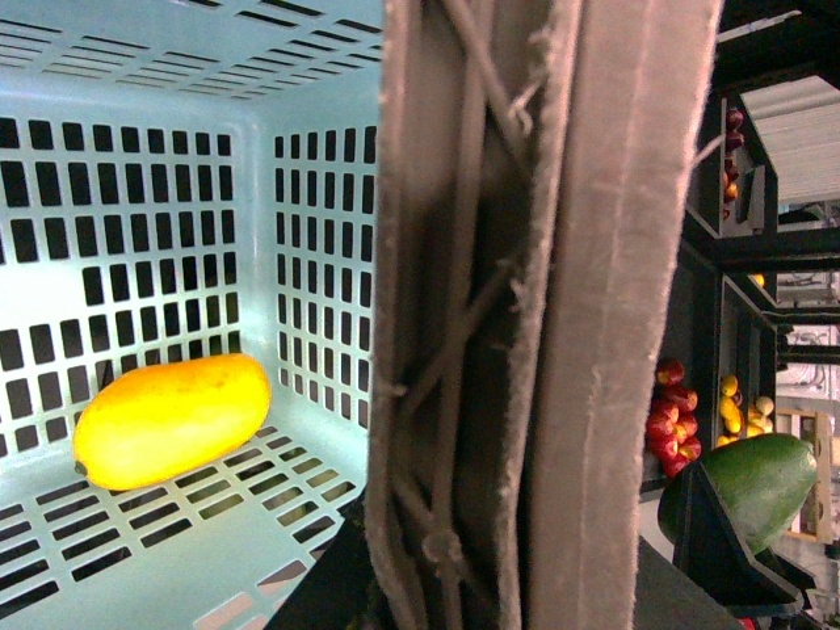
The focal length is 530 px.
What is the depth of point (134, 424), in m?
0.265
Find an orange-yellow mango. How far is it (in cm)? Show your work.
Position in the image: (172, 416)
Edge pixels: (157, 364), (184, 473)
Apparent size = sqrt((184 - 157)^2 + (473 - 364)^2) = 112 px
True size: about 6.2 cm
Distance from the camera = focal length * true size / apparent size = 530 * 6.2 / 112 = 29.3 cm
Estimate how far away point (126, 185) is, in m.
0.277
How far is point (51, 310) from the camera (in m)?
0.267
